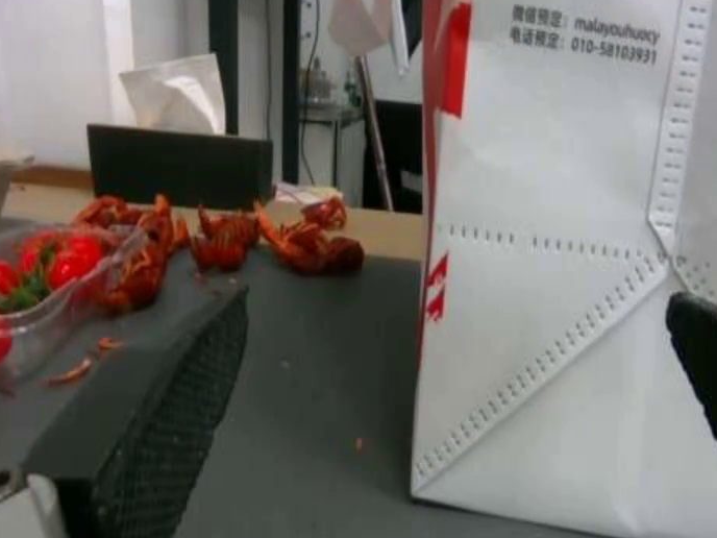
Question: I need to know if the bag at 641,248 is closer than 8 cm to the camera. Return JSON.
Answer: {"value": false}

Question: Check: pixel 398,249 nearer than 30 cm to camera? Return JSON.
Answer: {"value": false}

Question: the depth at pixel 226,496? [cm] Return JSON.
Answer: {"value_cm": 23.2}

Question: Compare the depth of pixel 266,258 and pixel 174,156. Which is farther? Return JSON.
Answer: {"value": "pixel 174,156"}

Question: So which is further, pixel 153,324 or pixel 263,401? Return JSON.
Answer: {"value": "pixel 153,324"}

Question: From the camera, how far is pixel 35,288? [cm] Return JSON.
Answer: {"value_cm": 38.1}

